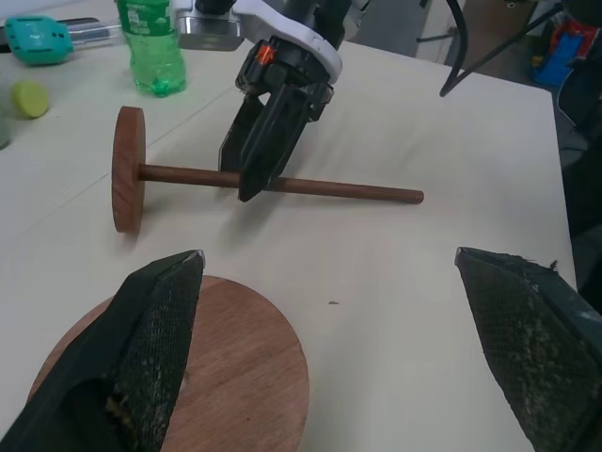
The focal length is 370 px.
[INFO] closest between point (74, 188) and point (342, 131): point (74, 188)
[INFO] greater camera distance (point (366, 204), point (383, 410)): point (366, 204)
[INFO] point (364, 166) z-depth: 37.0 cm
